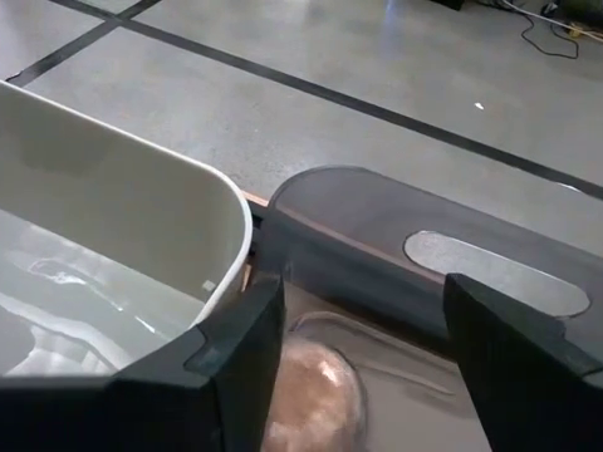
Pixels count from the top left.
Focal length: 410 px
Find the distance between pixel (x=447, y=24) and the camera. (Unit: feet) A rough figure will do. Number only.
7
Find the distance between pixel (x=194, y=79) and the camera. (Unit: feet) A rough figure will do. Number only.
5
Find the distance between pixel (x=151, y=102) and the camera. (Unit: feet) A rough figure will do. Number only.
5
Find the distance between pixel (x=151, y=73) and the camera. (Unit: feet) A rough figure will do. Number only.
5
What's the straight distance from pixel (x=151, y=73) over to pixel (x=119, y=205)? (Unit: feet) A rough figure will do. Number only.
6
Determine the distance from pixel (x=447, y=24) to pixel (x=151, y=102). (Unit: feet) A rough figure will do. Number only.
5
